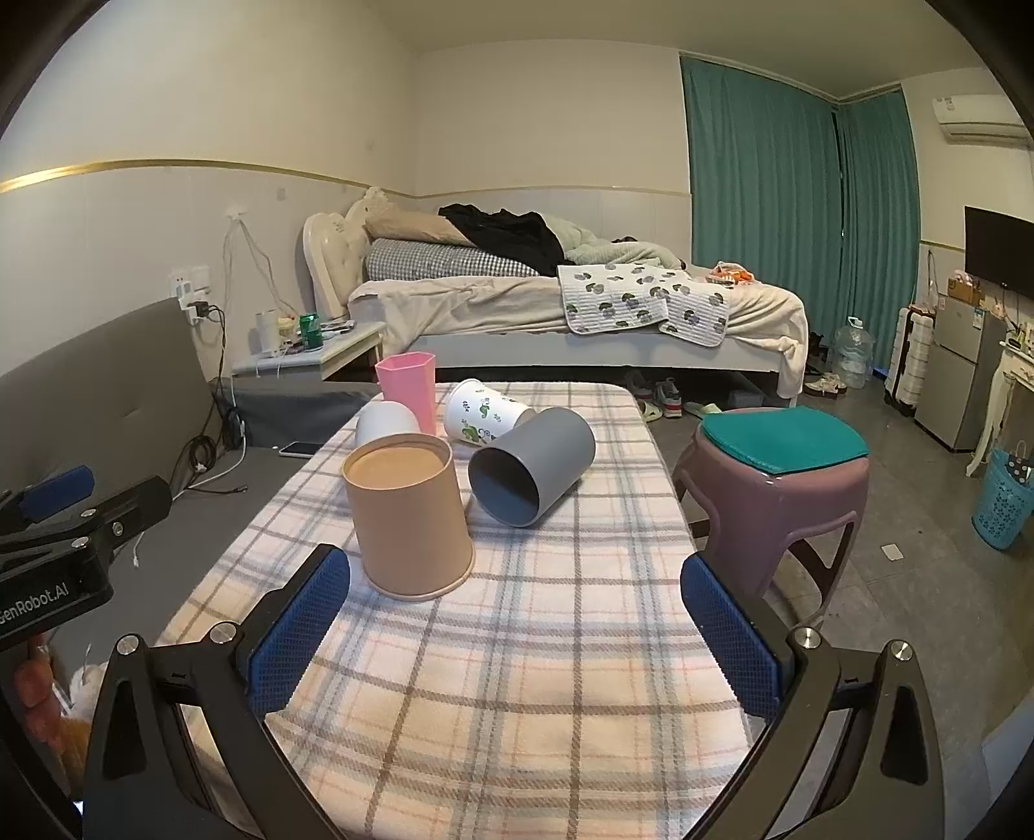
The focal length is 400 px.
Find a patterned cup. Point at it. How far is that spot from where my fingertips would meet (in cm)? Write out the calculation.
Where the fingertips would meet: pixel (520, 544), depth: about 12.9 cm
Patterned cup: pixel (485, 411), depth: about 40.5 cm
Forward = object depth - fingertip depth = 40.5 - 12.9 = 27.6 cm
Right of the fingertips: about -3.3 cm
Down from the fingertips: about -6.0 cm
Straight-line distance = sqrt(forward^2 + right^2 + down^2) = sqrt(27.6^2 + (-3.3)^2 + (-6.0)^2) = 28.4 cm
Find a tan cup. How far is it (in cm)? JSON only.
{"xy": [408, 513], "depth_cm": 22.5}
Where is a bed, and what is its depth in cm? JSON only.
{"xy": [582, 311], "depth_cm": 143.9}
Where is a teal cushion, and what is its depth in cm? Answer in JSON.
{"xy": [784, 439], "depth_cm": 50.9}
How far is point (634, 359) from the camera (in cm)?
149.7
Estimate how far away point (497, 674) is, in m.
0.197
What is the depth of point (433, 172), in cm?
250.5
